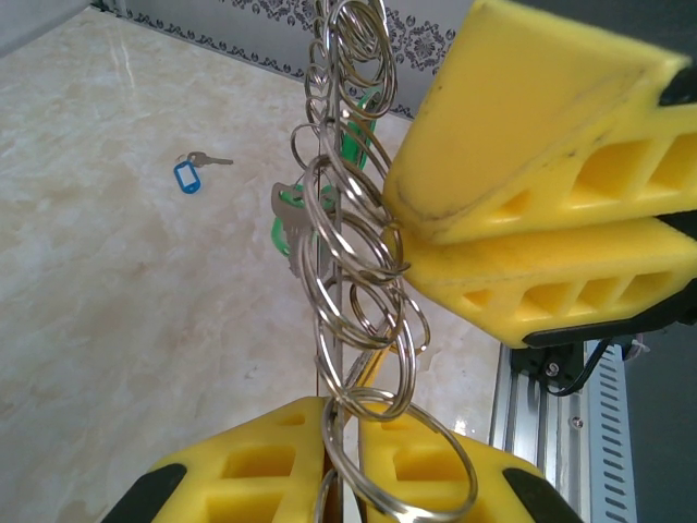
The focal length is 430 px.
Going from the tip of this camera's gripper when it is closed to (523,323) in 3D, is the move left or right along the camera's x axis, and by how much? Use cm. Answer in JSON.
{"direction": "right", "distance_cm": 3.6}

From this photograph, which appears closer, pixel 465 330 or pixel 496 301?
pixel 496 301

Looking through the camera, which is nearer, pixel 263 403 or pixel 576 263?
pixel 576 263

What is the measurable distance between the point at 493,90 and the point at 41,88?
0.656m

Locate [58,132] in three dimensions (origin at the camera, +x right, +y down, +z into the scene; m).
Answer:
(-0.334, -0.156, 0.499)

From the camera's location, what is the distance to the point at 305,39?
2.189 feet

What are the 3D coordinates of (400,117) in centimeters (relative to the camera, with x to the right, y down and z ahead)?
(8.8, -22.0, 63.5)

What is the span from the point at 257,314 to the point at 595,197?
0.366 meters

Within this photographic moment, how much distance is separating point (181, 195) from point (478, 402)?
0.376 meters

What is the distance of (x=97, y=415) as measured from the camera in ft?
1.089

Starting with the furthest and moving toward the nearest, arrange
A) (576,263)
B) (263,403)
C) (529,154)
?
(263,403), (576,263), (529,154)

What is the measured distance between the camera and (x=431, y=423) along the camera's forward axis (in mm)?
77

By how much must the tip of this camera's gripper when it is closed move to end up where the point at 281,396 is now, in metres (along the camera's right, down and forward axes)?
(-0.052, 0.077, 0.272)

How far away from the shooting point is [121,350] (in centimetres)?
36.5

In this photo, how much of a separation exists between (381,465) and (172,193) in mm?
468

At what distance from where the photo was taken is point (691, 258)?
0.268 ft

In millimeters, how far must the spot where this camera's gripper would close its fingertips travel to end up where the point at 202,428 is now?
286

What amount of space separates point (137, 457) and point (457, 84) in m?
0.353

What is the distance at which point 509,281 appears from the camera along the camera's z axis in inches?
2.99

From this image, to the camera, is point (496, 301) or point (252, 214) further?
point (252, 214)

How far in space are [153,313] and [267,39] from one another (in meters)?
0.508

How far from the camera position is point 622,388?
425 mm

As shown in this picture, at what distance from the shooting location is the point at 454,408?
385mm

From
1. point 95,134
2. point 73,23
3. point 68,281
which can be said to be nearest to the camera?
point 68,281

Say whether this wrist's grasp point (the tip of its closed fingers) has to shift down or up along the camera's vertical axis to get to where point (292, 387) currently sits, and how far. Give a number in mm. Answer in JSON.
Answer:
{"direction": "down", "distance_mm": 72}

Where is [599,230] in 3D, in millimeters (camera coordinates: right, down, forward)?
(50, -7, 82)

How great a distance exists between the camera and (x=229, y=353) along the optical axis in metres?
0.380
